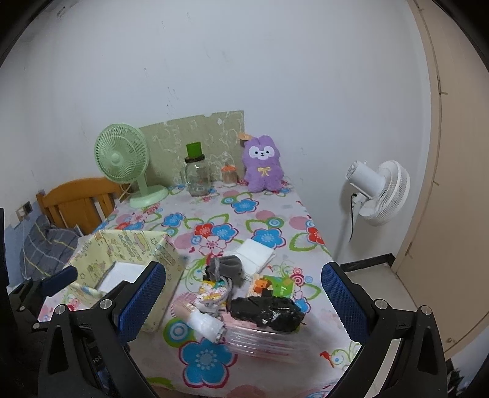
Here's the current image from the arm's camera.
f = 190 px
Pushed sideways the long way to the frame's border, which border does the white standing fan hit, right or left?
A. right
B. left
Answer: B
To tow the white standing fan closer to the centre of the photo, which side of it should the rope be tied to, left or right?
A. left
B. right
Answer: A
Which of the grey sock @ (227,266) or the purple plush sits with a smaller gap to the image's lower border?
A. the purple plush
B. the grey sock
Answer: B
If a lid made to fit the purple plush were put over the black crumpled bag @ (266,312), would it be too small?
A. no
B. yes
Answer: A
